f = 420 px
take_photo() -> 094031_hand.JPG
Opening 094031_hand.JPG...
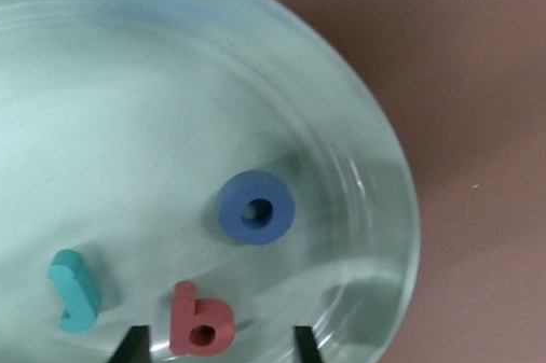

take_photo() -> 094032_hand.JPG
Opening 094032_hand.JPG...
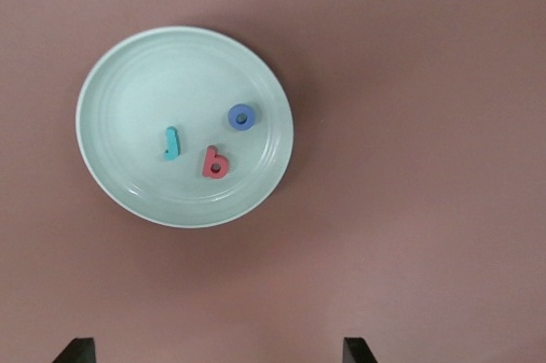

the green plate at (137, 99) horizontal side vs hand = left
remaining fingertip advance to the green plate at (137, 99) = 23.4 cm
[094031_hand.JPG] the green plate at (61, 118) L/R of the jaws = left
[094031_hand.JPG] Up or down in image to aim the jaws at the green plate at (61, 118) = up
